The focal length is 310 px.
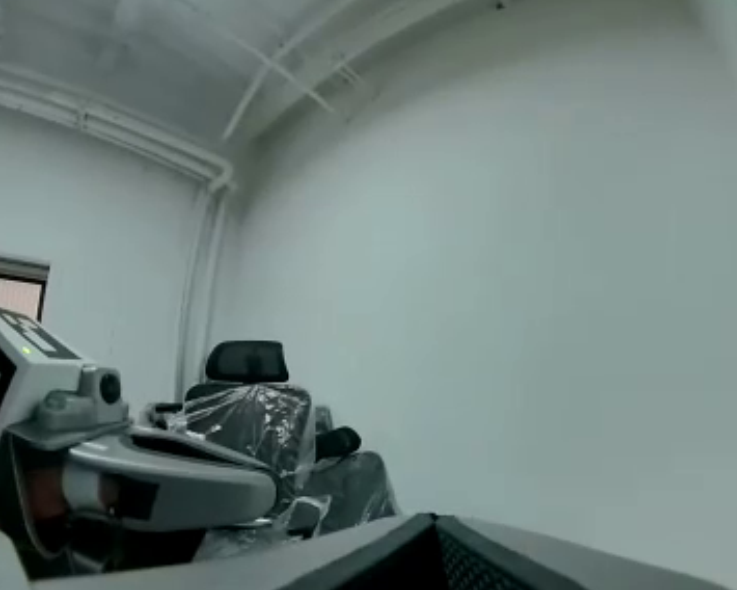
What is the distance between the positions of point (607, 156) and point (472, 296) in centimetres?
77.7

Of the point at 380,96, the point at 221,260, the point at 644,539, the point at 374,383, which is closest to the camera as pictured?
the point at 644,539

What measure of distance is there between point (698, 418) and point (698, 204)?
0.74 meters

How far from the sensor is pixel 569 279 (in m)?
0.97

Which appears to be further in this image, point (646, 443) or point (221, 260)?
point (221, 260)

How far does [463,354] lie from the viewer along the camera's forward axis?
46.29 inches

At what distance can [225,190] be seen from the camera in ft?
8.78

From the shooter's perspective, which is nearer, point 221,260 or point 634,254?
point 634,254

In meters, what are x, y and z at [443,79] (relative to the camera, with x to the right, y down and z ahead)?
(0.363, -1.239, 1.654)

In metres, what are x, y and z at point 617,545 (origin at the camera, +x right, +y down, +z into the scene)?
(0.795, 0.798, 0.597)

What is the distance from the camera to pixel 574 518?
28.61 inches

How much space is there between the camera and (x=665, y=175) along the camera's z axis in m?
0.82

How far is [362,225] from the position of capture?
5.754 ft

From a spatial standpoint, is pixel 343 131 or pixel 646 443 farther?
pixel 343 131

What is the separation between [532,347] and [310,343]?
1.24 m

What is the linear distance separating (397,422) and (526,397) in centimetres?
59.3

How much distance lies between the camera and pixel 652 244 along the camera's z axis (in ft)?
2.64

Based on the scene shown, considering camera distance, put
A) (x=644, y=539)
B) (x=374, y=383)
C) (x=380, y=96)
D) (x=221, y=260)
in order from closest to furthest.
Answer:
(x=644, y=539) < (x=374, y=383) < (x=380, y=96) < (x=221, y=260)

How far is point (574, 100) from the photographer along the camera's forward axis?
1.12 meters

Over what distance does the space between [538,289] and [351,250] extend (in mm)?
1025

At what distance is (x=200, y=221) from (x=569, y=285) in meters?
2.67

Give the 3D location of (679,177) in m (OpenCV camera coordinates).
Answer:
(1.051, -0.495, 0.779)

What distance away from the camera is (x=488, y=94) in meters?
1.42
